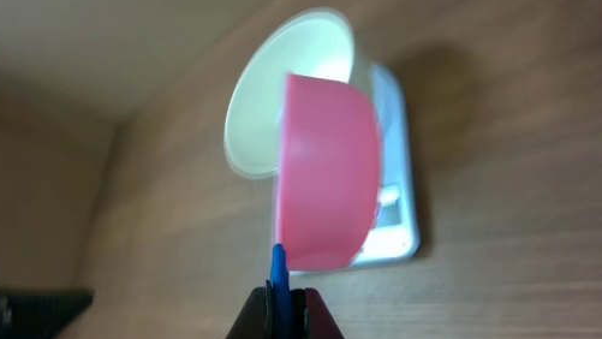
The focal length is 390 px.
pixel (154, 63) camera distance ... 823 millimeters.
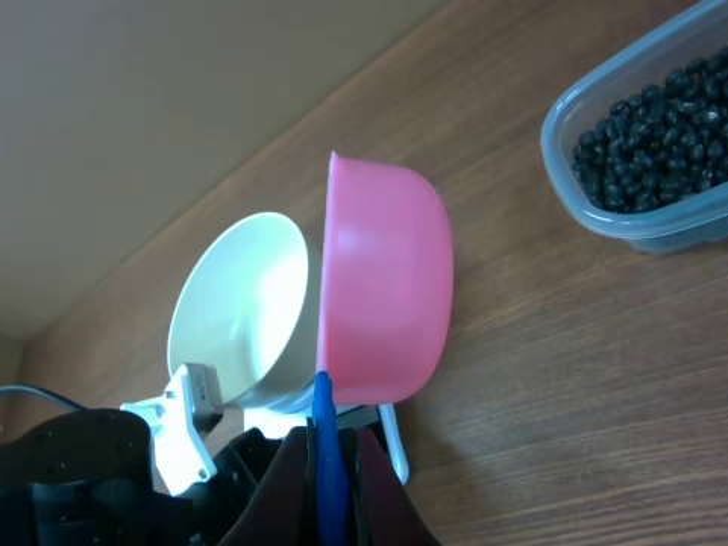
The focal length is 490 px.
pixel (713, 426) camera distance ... 265 millimeters.
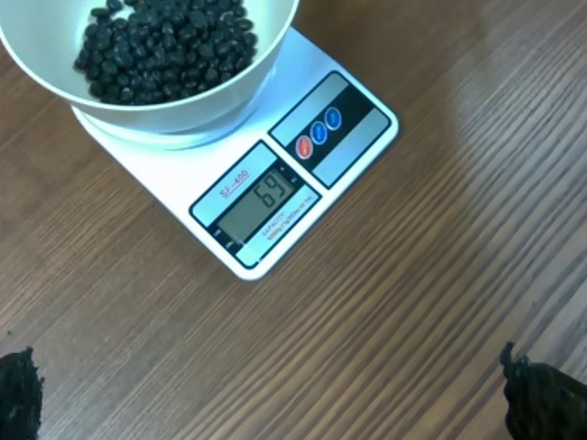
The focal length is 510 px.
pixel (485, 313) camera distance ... 328 millimeters.
